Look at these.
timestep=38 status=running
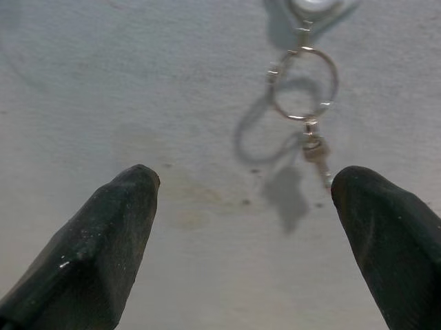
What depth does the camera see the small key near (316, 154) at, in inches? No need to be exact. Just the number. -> 8
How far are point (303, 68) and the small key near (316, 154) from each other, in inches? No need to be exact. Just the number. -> 2
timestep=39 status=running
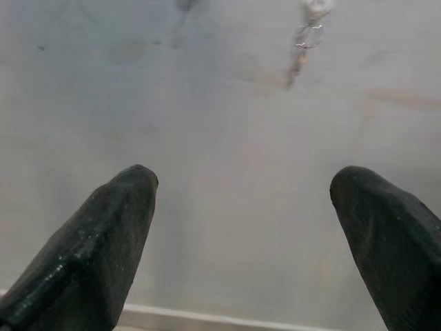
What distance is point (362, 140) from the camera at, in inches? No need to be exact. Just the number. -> 25
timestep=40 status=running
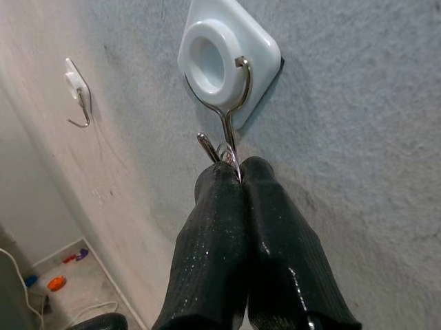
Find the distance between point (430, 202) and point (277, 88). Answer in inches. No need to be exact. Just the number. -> 2
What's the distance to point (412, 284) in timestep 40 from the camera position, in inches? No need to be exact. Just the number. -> 3
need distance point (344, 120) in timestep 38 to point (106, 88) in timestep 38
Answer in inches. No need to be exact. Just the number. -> 7
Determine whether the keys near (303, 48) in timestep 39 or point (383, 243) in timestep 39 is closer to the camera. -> point (383, 243) in timestep 39
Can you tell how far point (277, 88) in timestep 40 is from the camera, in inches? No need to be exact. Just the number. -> 4
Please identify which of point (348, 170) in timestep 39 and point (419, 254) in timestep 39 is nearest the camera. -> point (419, 254) in timestep 39
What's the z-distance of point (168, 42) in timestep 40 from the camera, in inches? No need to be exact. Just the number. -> 5
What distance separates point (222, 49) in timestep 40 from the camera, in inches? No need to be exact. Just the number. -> 3
